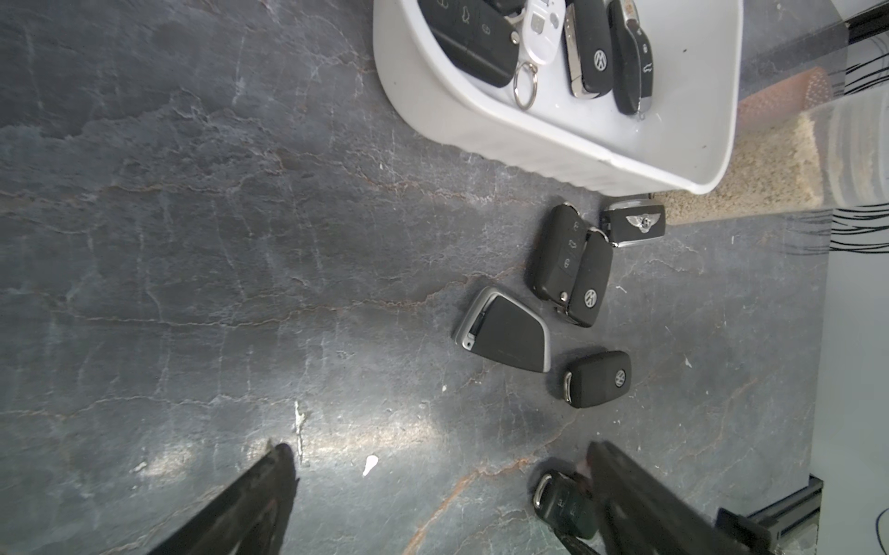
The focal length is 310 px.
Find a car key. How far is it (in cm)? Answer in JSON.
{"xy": [597, 376], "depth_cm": 23.4}
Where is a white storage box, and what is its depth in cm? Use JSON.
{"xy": [690, 24], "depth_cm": 22.6}
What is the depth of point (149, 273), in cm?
12.7
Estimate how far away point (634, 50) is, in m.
0.23
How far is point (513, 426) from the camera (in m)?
0.22
